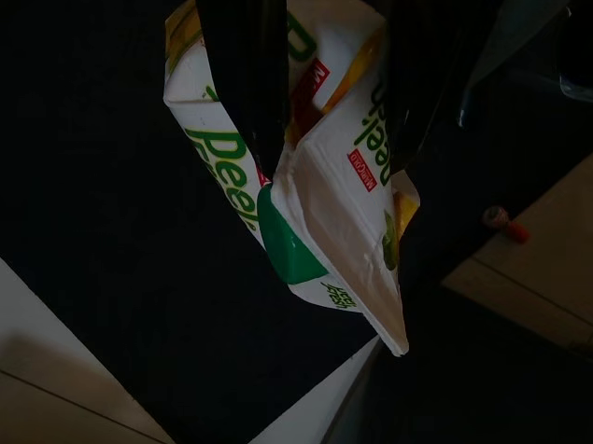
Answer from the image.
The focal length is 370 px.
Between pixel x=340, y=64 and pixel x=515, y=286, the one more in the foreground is pixel x=340, y=64.
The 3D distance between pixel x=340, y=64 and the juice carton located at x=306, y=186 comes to 3.5 centimetres.
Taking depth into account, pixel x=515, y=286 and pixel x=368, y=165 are 75.4 centimetres apart.
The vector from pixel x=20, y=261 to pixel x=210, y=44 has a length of 72.6 centimetres.
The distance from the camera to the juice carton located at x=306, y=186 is 8.2 centimetres.
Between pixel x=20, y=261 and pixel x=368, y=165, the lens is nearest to pixel x=368, y=165.
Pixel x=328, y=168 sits 8.5 centimetres from the camera.
